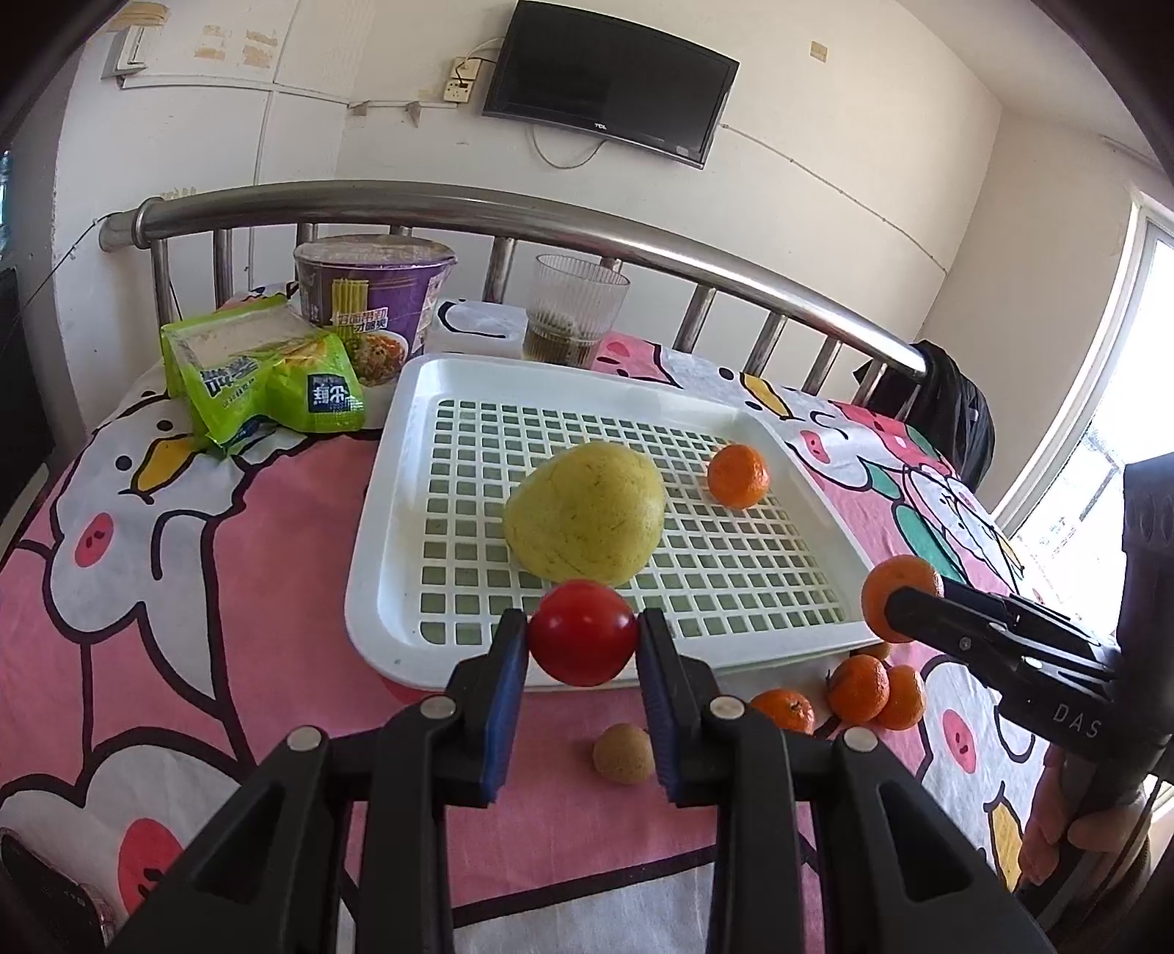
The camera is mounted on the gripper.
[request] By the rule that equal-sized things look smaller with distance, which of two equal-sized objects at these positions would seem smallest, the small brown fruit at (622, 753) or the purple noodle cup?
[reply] the purple noodle cup
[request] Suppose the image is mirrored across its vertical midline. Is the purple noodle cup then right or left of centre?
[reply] right
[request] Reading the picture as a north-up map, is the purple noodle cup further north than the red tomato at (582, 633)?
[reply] yes
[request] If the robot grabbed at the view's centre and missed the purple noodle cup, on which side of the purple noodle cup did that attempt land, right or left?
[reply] right
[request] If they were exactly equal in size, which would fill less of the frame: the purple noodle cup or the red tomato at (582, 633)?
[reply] the purple noodle cup
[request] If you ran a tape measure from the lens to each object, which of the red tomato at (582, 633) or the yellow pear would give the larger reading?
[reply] the yellow pear
